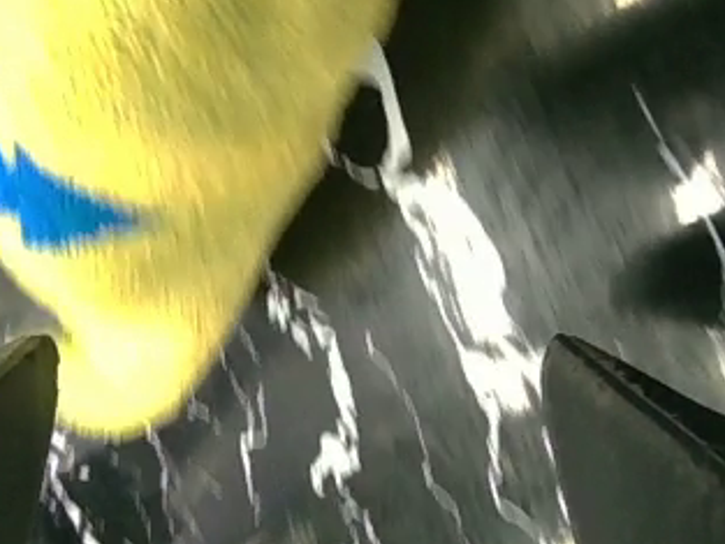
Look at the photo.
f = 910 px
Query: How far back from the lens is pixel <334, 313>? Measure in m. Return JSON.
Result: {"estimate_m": 0.206}
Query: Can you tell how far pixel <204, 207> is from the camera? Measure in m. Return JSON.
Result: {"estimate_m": 0.149}
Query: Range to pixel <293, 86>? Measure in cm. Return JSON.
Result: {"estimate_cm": 14.5}
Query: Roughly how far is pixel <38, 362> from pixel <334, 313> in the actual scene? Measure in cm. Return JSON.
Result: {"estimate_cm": 8.0}
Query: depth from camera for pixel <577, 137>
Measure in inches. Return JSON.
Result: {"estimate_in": 6.0}
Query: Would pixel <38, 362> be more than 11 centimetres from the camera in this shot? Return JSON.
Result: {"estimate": true}
